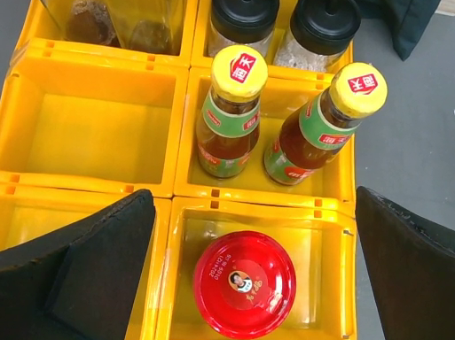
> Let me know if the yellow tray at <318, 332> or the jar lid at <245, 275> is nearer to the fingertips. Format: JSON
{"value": "jar lid"}
